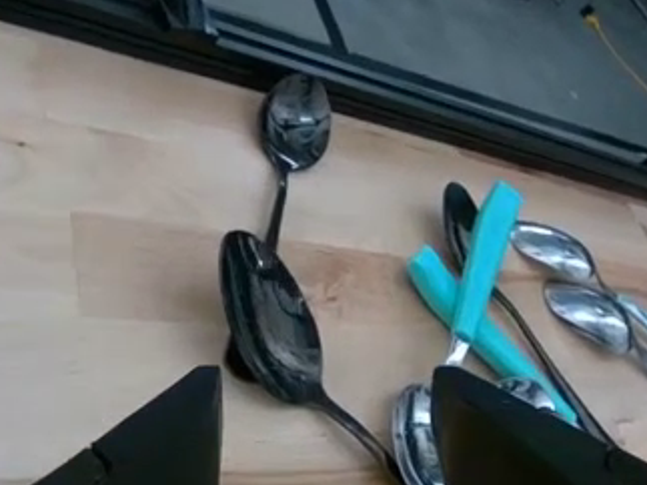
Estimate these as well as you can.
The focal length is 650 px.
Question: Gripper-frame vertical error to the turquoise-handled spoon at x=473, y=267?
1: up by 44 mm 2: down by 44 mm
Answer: 2

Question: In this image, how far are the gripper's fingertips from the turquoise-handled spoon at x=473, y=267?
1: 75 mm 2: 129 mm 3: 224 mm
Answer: 3

